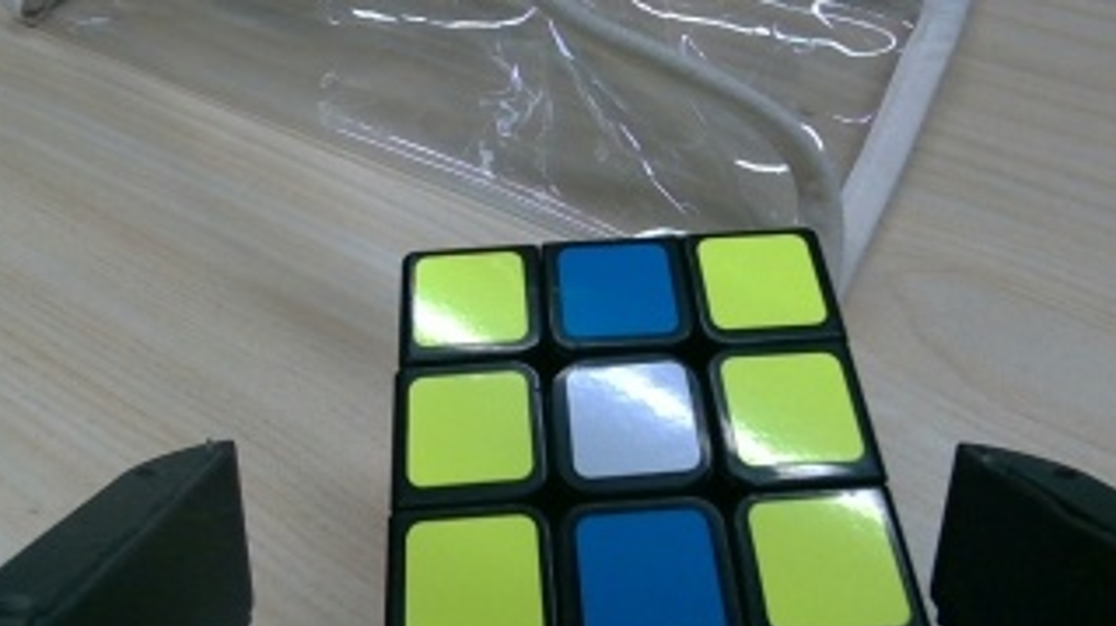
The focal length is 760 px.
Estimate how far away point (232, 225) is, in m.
0.182
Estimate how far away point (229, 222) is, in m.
0.183
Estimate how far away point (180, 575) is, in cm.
7.2
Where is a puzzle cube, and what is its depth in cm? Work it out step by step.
Position in the image: (652, 568)
Edges: (394, 501), (879, 465)
Size in the image = √((879 − 394)² + (501 − 465)²) = 486 px
True size ≈ 5.5 cm
Distance = focal length × true size / size in the image = 760 × 5.5 / 486 = 8.6 cm
